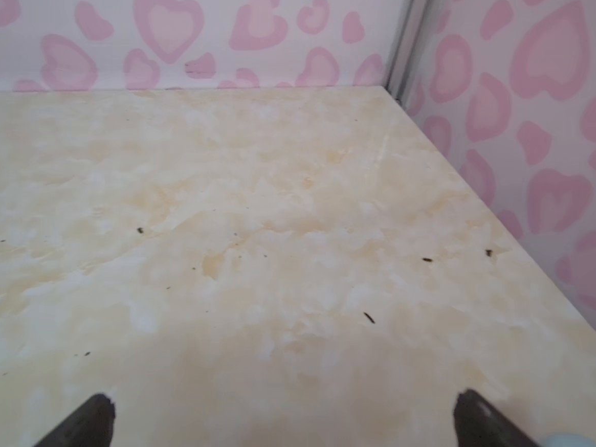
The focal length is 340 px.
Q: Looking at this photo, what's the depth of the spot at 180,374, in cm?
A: About 18.2 cm.
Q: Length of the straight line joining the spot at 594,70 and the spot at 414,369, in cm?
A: Somewhere around 26.4 cm.
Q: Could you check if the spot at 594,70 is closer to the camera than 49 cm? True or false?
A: True.
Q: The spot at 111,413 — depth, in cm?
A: 9.4 cm from the camera.
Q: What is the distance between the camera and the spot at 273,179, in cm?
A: Estimated at 29.9 cm.
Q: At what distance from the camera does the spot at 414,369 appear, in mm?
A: 203 mm, roughly.
